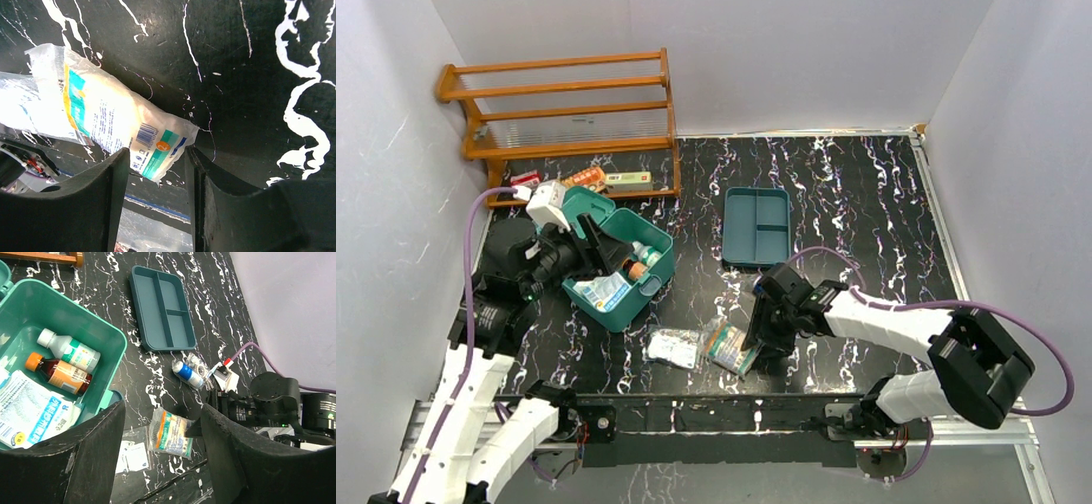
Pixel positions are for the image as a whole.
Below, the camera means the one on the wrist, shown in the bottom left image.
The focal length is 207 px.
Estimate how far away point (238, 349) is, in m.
0.702
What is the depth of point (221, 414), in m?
0.113
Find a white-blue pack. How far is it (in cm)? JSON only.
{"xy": [26, 410], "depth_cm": 29.2}
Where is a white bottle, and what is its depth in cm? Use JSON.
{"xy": [69, 349], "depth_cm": 34.2}
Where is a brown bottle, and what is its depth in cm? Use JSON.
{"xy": [60, 373], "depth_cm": 32.7}
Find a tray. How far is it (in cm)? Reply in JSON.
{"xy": [163, 315], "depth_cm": 52.5}
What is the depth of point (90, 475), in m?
0.083
